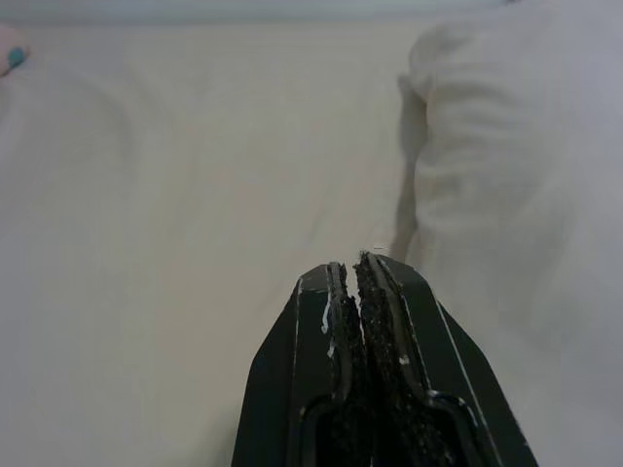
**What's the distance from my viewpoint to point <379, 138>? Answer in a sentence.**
Point <379, 138> sits 49.2 centimetres from the camera.

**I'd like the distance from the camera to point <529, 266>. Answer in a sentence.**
The camera is separated from point <529, 266> by 21.9 centimetres.

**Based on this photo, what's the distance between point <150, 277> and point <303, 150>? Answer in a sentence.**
In the real scene, point <150, 277> and point <303, 150> are separated by 22.9 centimetres, point to point.

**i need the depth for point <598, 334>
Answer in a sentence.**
The depth of point <598, 334> is 18.3 centimetres.

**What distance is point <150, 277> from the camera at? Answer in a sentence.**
Point <150, 277> appears at a camera distance of 35.5 centimetres.

